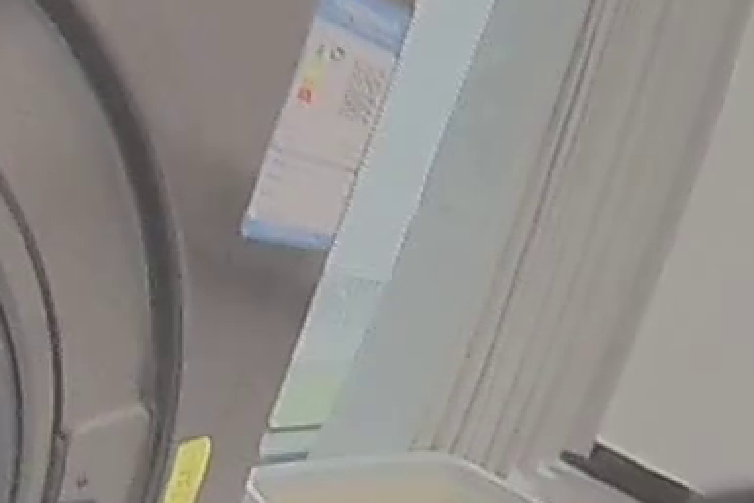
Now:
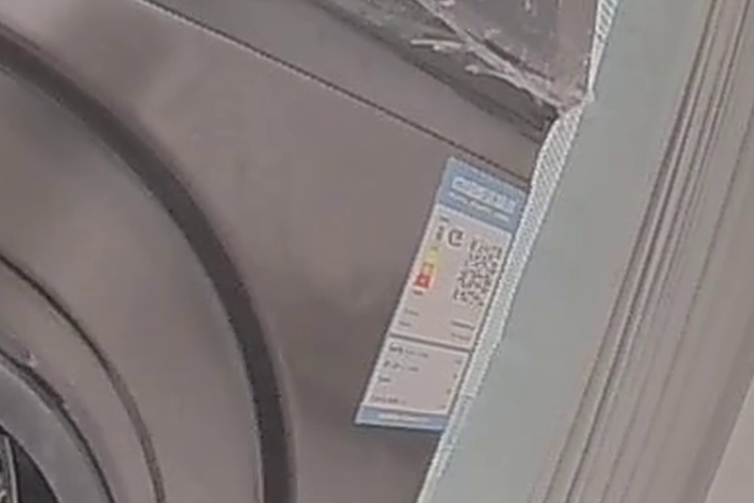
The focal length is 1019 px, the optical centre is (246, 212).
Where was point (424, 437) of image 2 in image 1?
[309, 254]
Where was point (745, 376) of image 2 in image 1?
[661, 251]
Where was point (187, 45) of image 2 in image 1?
out of view
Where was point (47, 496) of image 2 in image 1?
out of view
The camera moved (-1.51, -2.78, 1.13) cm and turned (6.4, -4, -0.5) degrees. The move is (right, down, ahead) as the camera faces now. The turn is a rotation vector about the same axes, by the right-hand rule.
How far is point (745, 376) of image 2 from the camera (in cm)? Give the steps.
Match in image 1: (661, 251)
Lens distortion: too large to triangulate
Depth ≈ 226.6 cm
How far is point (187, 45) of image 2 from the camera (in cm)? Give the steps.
Match in image 1: out of view, so can't triangulate
Depth ≈ 29.3 cm
